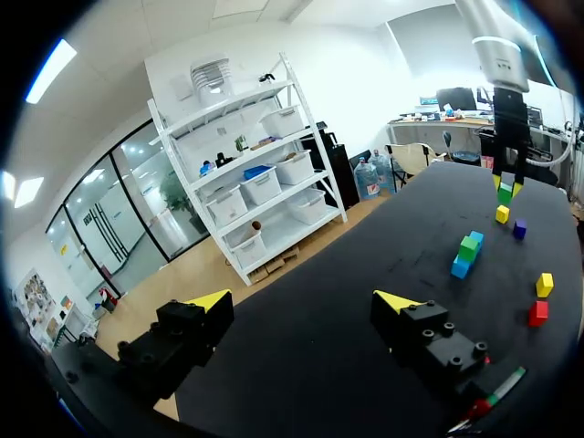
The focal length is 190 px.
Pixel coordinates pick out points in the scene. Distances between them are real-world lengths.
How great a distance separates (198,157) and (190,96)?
596mm

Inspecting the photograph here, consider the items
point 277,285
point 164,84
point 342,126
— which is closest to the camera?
point 277,285

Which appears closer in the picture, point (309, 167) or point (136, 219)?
point (309, 167)

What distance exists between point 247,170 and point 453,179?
1.528m

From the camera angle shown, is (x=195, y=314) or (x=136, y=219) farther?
(x=136, y=219)

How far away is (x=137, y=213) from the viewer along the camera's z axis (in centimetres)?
209.9

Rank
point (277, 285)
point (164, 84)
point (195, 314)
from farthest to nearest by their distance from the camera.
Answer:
point (164, 84) → point (277, 285) → point (195, 314)

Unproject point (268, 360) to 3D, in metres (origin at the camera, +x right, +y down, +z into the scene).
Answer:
(-0.055, 0.234, 0.262)

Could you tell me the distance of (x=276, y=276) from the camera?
5.065 ft

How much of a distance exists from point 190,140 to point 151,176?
55.94 inches

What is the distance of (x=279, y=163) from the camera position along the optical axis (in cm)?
149.5

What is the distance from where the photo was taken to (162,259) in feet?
8.443

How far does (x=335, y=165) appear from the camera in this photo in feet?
6.029

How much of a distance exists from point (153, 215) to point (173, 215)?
35.0 centimetres

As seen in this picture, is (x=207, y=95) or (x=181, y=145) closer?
(x=207, y=95)

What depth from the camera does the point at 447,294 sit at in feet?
0.782

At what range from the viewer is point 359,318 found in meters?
0.281

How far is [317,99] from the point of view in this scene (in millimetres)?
1859

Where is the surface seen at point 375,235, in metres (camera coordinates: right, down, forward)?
(0.183, 0.032, 0.447)

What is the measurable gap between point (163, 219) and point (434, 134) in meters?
4.361

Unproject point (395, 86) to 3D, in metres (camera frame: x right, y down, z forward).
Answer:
(1.373, -1.985, 2.010)

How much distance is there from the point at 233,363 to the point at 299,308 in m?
0.173

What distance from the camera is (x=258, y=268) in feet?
5.376
